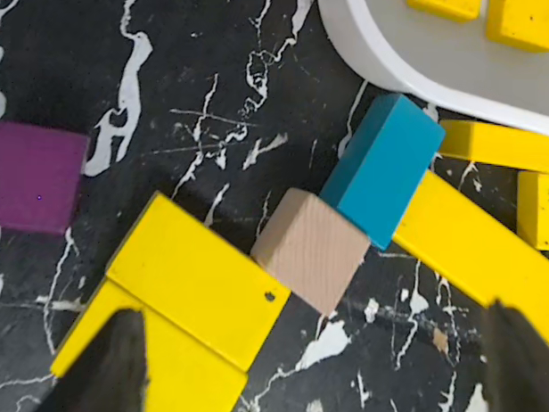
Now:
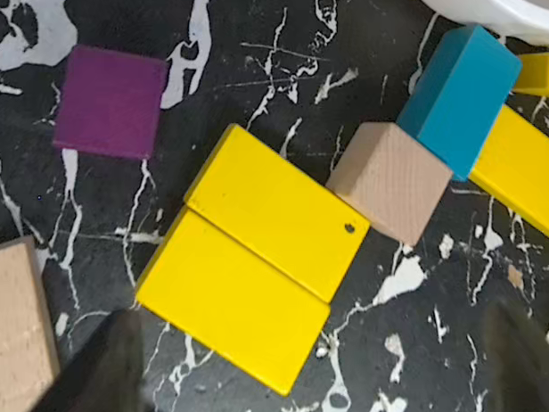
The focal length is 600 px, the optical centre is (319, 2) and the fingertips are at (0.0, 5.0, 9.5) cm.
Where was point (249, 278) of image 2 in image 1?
[167, 348]
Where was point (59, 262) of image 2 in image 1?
out of view
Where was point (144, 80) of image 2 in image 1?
[63, 155]
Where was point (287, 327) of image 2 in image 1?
[204, 396]
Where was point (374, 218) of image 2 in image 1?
[294, 287]
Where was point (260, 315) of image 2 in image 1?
[177, 384]
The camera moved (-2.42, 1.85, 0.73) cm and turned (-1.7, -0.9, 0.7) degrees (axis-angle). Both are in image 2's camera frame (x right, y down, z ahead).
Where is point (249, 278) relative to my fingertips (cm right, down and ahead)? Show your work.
In image 1: (167, 348)
Lens distortion: small
With the camera's turn undone = (167, 348) rotated by (1.7, 0.9, -0.7) degrees = (183, 325)
Disparity in x = 183 - 249 = -66 px
Pixels from centre = 183 - 319 = -136 px
Depth = (focal length * move right - pixels from centre * move ahead) / disparity = (600 * (-2.42) - (-136) * 0.73) / (-66) = (-1452 - (-99.28)) / (-66) = -1352.72 / (-66) = 20.5 cm
Right of the camera: about -2.4 cm
Down from the camera: about 8.8 cm
Offset = (right, down, depth) - fingertips = (-2.4, 8.8, 20.5) - (0.0, 5.0, 9.5) = (-2.4, 3.8, 11.0) cm
Between the fingers? no
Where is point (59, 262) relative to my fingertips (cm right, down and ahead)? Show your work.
In image 1: out of view, so can't triangulate
Estimated depth: about 19.9 cm
Right of the camera: about -8.6 cm
Down from the camera: about 8.1 cm
Offset = (right, down, depth) - fingertips = (-8.6, 8.1, 19.9) - (0.0, 5.0, 9.5) = (-8.6, 3.1, 10.4) cm
Between the fingers? no
